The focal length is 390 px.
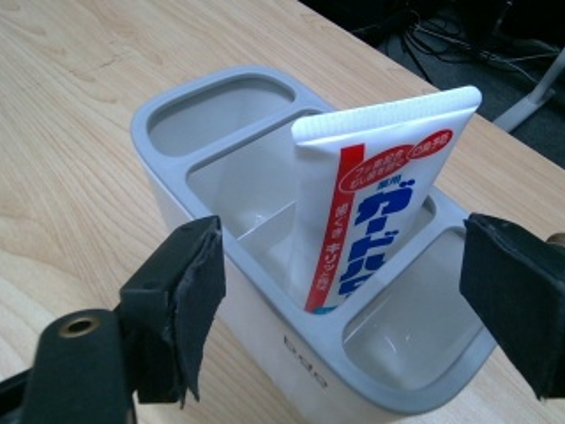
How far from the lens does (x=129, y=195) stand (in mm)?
270

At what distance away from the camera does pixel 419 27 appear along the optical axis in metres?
1.750

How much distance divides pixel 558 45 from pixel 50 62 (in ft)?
7.006

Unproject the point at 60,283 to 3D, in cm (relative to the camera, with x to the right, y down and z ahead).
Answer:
(-12.8, 4.1, 23.2)

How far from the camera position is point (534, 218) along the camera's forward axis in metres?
0.286

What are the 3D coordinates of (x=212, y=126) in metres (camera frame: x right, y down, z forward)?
(-0.031, -0.039, 0.178)

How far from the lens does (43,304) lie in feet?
0.735

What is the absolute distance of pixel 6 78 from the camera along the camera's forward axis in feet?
1.069

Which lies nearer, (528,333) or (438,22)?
(528,333)

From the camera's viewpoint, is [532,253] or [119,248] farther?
[119,248]

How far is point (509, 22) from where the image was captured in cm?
176.2

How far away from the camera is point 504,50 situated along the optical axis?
5.520ft

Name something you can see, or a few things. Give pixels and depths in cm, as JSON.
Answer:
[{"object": "toothpaste tube", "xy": [375, 198], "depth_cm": 12.0}]

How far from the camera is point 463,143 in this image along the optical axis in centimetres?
32.7

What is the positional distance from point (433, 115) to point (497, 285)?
0.051 metres

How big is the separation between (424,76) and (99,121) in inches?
59.45

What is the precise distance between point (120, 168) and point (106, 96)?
0.265 feet

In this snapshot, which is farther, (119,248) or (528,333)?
(119,248)
